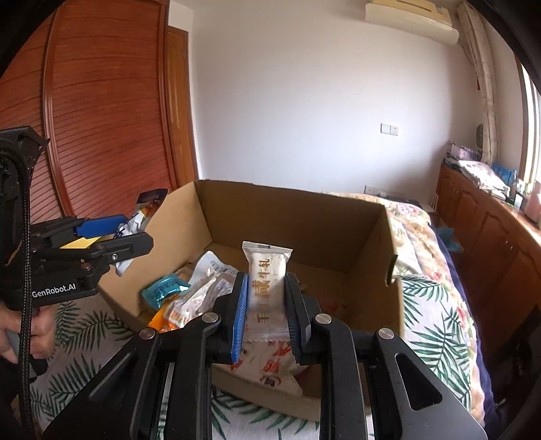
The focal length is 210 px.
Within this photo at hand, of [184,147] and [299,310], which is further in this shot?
[184,147]

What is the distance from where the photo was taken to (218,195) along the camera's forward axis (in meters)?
0.326

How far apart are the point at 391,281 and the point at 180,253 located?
0.957 feet

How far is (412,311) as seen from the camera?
21.7 cm

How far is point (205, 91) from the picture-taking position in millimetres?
1727

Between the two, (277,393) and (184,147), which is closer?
(277,393)

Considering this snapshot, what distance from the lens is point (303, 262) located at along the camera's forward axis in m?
0.318

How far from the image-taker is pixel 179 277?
11.07 inches

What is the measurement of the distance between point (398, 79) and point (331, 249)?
1831 mm

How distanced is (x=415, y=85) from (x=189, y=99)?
2151 mm

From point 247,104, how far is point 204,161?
799 mm

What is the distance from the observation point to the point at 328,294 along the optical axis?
0.872ft

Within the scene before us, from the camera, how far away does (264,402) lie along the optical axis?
4.29 inches

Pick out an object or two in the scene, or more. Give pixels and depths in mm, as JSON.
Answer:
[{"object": "teal wrapper", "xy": [162, 288], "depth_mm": 238}, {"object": "white bar", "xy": [265, 281], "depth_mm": 113}]

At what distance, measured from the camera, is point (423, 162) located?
1.421 metres

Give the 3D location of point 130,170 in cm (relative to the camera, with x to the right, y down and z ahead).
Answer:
(-65.1, -26.0, 83.9)

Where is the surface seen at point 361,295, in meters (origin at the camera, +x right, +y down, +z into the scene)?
(0.107, 0.079, 0.204)

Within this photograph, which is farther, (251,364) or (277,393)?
(251,364)
